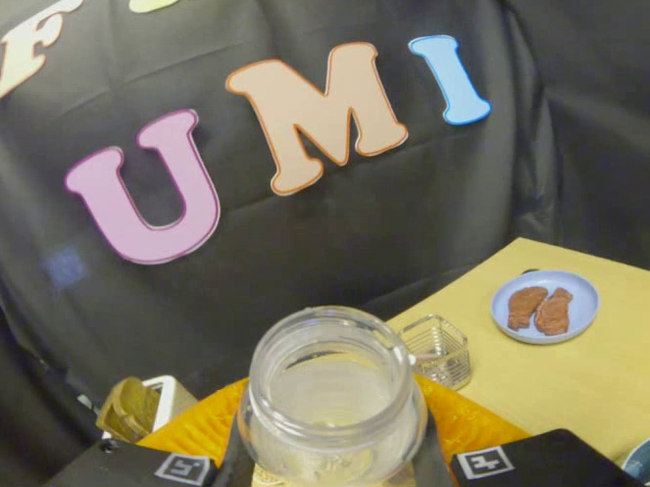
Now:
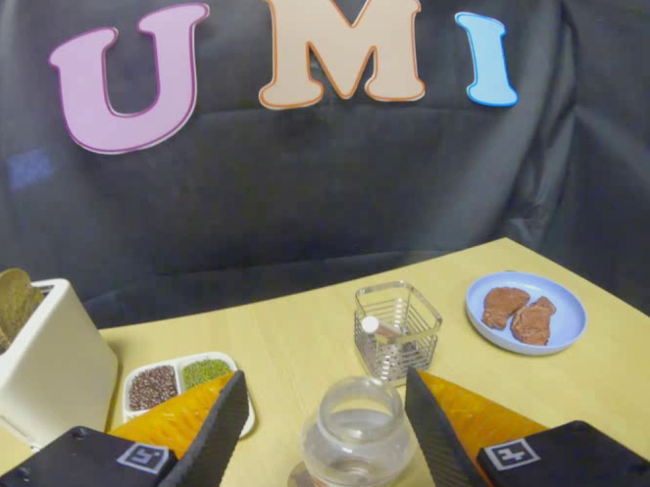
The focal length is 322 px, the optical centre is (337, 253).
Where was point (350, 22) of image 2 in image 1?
[322, 90]
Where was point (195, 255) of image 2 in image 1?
[261, 324]
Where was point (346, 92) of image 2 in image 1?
[342, 159]
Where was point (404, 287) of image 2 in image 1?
[434, 318]
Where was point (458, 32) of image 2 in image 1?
[416, 61]
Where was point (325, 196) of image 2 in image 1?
[353, 251]
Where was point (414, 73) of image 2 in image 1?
[393, 119]
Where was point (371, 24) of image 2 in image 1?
[340, 86]
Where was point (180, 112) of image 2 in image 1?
[210, 216]
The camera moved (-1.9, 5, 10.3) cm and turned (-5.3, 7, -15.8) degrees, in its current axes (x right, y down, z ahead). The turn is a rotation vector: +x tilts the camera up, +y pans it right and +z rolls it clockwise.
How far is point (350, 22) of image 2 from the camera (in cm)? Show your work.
In image 1: (322, 90)
Lens distortion: too large to triangulate
Depth ≈ 44.4 cm
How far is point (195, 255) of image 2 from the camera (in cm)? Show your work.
In image 1: (261, 324)
Lens distortion: too large to triangulate
Depth ≈ 53.0 cm
